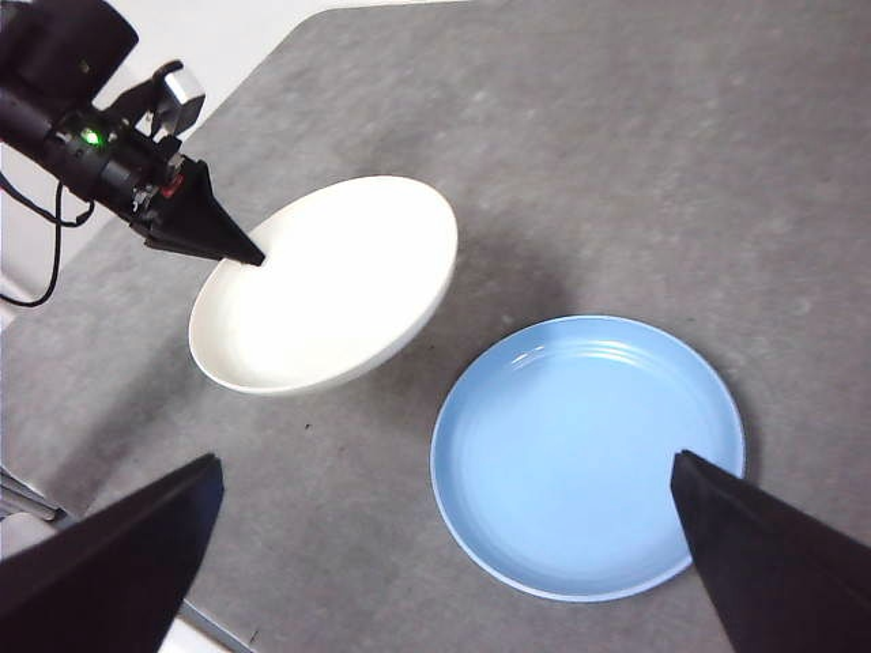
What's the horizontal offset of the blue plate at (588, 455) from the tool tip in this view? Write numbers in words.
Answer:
right by nine centimetres
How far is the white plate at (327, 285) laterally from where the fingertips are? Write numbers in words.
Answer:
left by nine centimetres
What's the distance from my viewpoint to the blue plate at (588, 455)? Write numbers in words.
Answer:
forty-one centimetres
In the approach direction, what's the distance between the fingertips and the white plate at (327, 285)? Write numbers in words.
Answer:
thirty-two centimetres
